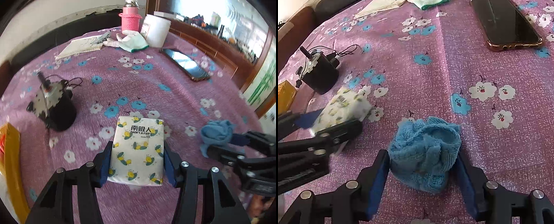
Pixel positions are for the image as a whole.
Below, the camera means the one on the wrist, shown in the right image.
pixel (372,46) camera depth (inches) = 10.5
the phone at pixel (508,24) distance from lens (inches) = 6.9
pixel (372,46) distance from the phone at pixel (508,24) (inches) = 8.8
